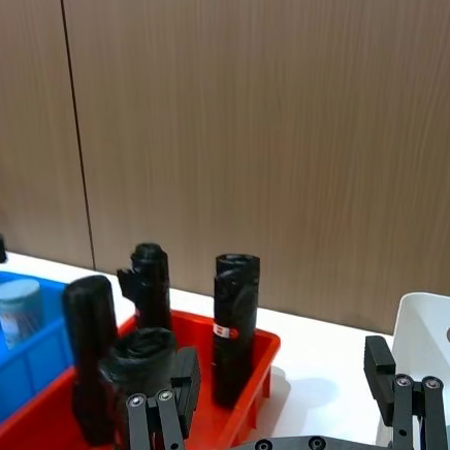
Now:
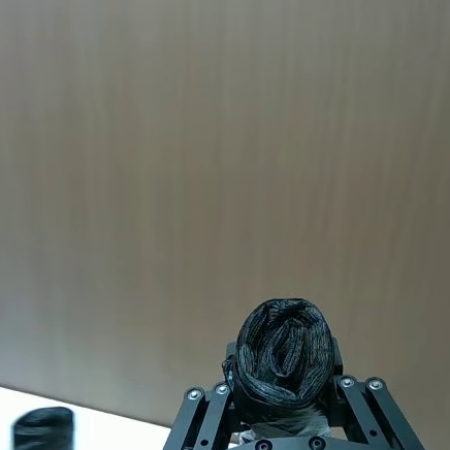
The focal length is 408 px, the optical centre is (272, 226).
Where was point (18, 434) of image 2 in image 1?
[222, 262]
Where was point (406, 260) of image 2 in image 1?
out of view
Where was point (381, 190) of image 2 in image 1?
out of view
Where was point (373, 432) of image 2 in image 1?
on the gripper
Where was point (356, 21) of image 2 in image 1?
out of view
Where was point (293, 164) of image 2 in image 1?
[424, 63]
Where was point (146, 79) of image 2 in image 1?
out of view
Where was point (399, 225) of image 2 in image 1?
out of view
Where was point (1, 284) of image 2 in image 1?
[154, 190]
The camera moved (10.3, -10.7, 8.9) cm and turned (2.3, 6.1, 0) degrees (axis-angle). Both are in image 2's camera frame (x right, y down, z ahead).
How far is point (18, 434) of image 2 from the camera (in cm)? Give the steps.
Match in image 1: (222, 262)
Lens distortion: small
With the camera's turn undone = (222, 262) rotated by (-2.3, -6.1, 0) degrees = (177, 279)
Disparity in x = 177 - 18 = 159 px
Pixels from centre = 177 - 272 = -95 px
Depth = (focal length * move right - pixels from centre * move ahead) / disparity = (408 * 10.3 - (-95) * 8.9) / 159 = (4202.4 - (-845.5)) / 159 = 5047.9 / 159 = 31.7 cm
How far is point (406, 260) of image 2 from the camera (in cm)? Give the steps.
Match in image 1: out of view, so can't triangulate
Depth by eye: about 39.7 cm
